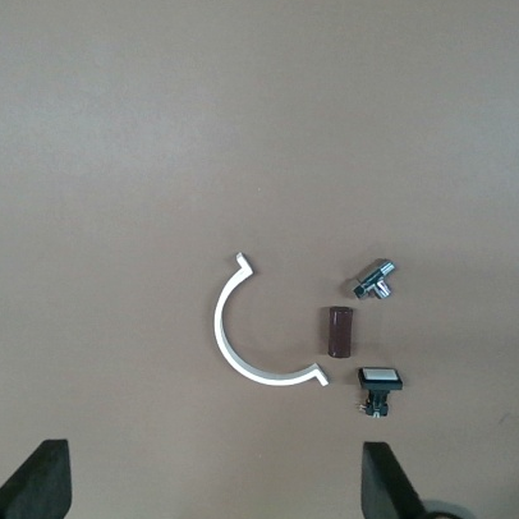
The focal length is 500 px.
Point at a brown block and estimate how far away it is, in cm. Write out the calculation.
Pixel: (341, 331)
Edges: (339, 358), (341, 307)
Apparent size = √((341 − 339)² + (358 − 307)²) = 51 px
Actual size ≈ 6.5 cm
Distance from the camera = focal length × actual size ÷ apparent size = 500 × 6.5 ÷ 51 = 63.7 cm
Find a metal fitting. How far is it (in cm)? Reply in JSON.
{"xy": [375, 278], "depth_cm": 61.1}
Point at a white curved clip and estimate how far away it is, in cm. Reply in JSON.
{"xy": [238, 361], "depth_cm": 64.4}
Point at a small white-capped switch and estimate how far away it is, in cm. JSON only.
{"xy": [377, 385], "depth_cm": 62.2}
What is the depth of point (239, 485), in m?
0.69
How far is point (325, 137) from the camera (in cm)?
59.9
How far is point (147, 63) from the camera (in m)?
0.59
